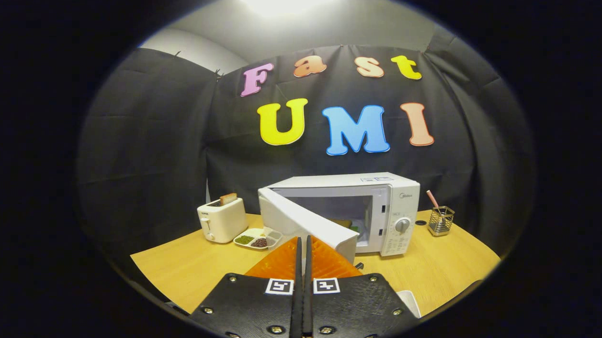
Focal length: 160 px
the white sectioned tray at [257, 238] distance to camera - 52.2 centimetres.
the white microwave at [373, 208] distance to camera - 33.3 centimetres.
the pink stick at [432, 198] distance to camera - 41.5 centimetres.
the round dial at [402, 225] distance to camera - 29.1 centimetres.
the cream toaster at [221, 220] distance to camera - 48.2 centimetres.
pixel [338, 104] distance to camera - 76.5 centimetres.
